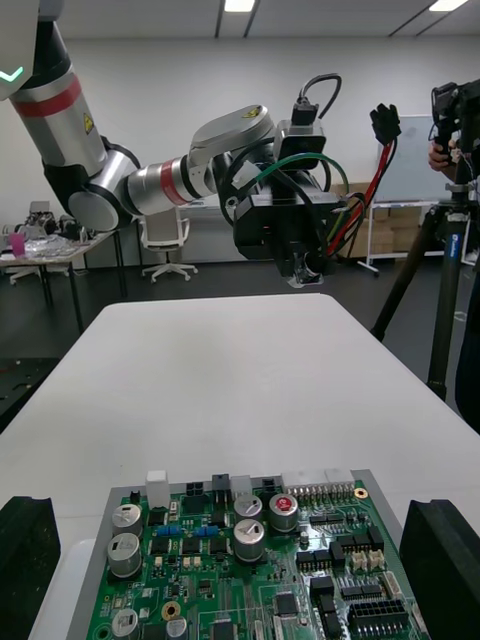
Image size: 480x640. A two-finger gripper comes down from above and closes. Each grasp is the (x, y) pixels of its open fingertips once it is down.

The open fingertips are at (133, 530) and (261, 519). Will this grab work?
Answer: No

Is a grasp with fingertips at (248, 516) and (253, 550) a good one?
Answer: No

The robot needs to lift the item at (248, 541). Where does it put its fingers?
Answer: [[217, 529], [315, 532]]

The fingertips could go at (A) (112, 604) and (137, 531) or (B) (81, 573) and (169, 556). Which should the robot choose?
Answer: B

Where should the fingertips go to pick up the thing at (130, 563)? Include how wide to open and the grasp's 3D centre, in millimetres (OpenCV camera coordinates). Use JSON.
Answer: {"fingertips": [[81, 566], [171, 557]], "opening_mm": 51, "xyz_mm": [-62, 138, 223]}

